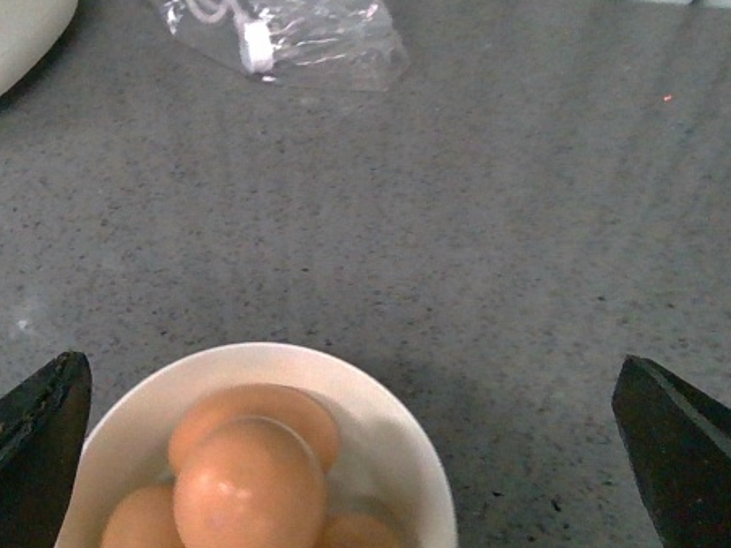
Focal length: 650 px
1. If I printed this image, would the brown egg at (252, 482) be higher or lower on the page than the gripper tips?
Lower
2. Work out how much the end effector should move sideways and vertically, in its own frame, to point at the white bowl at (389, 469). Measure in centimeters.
Right by 2.5 centimeters and down by 11.0 centimeters
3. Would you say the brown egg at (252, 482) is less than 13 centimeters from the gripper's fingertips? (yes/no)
Yes
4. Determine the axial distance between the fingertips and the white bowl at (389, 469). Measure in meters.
Approximately 0.072 meters
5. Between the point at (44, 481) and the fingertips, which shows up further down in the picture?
The point at (44, 481)
